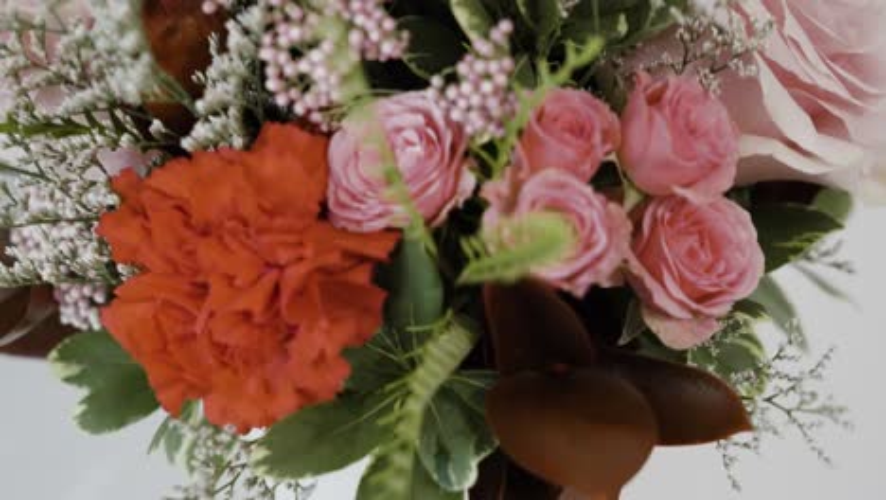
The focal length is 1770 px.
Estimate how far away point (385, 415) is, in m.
0.454
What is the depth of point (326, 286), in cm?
42.9
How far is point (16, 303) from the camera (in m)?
0.519
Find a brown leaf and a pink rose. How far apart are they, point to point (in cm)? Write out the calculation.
Brown leaf: pixel (684, 400), depth ≈ 44.5 cm
Pink rose: pixel (693, 266), depth ≈ 43.8 cm
Offset in the image plane ≈ 3.4 cm
Depth offset = 44.5 - 43.8 = 0.7 cm
Straight-line distance = √(offset in the image plane² + depth offset²) = √(3.4² + 0.7²) = 3.5 cm
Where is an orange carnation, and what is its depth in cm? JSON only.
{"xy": [243, 281], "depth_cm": 41.7}
